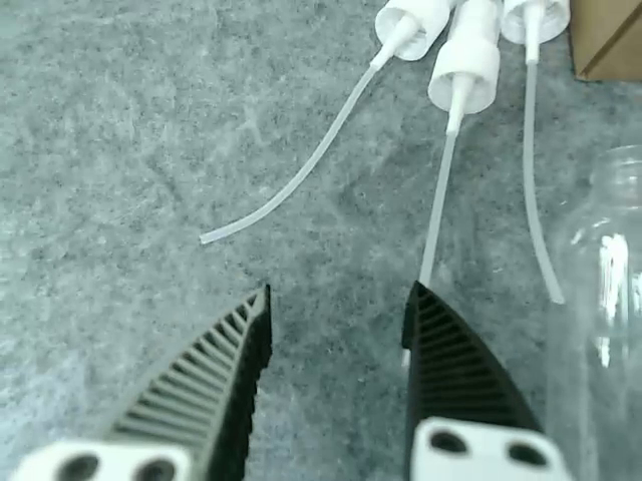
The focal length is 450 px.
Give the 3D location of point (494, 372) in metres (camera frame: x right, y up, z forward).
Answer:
(0.037, -0.027, 0.098)

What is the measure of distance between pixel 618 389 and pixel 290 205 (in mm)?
128

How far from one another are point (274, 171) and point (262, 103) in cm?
3.1

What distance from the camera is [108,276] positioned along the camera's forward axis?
17.3 centimetres

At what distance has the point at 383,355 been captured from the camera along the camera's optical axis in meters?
0.158

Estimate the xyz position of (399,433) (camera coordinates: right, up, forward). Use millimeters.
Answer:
(26, -62, 151)

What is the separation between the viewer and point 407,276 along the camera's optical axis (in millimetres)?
164

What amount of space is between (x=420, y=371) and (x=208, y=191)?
0.113m

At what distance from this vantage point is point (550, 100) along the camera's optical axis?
6.95 inches

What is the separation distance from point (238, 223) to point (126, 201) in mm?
46

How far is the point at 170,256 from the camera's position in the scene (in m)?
0.173

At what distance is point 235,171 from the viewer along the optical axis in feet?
0.588

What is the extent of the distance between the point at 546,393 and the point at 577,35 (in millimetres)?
136

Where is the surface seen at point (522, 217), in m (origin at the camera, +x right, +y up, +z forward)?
(0.074, 0.011, 0.167)

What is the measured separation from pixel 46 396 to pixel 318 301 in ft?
0.341

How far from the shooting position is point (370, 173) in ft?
0.574

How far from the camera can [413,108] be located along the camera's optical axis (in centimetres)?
18.0

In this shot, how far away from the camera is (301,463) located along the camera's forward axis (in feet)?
0.497
